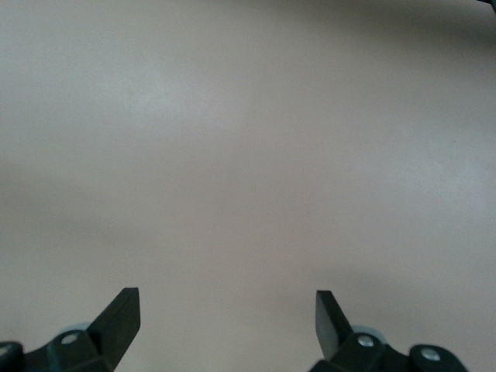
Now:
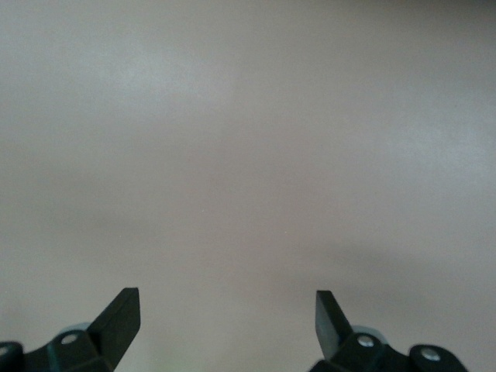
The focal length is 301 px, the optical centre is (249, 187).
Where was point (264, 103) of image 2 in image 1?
[273, 131]
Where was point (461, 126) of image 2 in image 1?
[459, 160]
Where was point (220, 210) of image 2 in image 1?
[226, 232]
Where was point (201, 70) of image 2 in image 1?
[213, 97]
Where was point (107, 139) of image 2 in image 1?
[119, 158]
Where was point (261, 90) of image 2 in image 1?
[270, 118]
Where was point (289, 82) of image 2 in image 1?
[297, 112]
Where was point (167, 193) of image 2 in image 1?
[175, 213]
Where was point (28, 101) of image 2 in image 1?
[45, 119]
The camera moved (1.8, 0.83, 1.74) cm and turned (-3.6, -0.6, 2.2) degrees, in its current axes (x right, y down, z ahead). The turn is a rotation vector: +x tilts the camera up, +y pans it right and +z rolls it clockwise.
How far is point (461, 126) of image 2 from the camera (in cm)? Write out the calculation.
In image 1: (459, 160)
Lens distortion: small
With the camera's turn undone = (459, 160) rotated by (3.6, 0.6, -2.2) degrees = (464, 132)
Parallax in y = 132 - 126 = 6 px, too small to triangulate
Depth by eye ~ 51.4 cm
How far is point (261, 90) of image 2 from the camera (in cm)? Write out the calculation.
In image 1: (270, 118)
Lens distortion: small
With the camera's turn undone = (270, 118) rotated by (3.6, 0.6, -2.2) degrees = (270, 97)
Parallax in x = 270 - 261 = 9 px, too small to triangulate
Depth by eye ~ 52.9 cm
